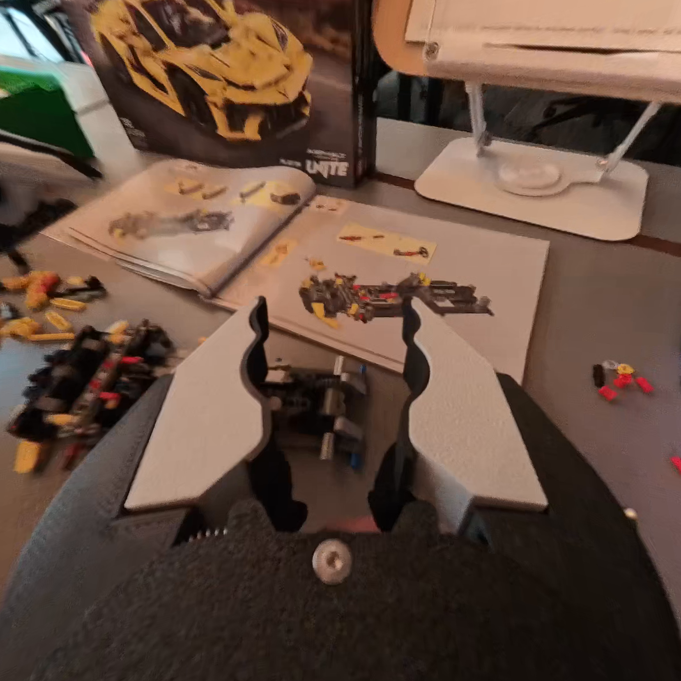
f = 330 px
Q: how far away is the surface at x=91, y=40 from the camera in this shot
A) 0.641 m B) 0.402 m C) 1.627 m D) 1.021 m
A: B)
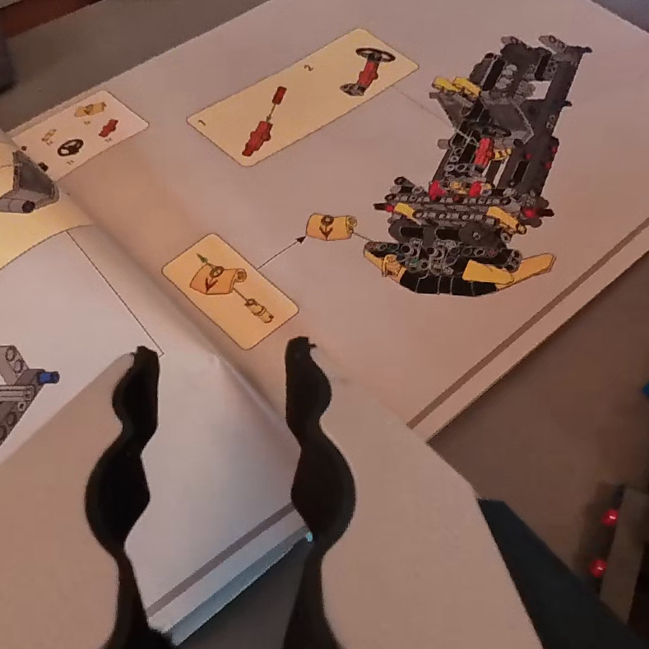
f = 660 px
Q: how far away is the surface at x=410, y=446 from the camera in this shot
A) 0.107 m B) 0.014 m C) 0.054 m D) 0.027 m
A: A)
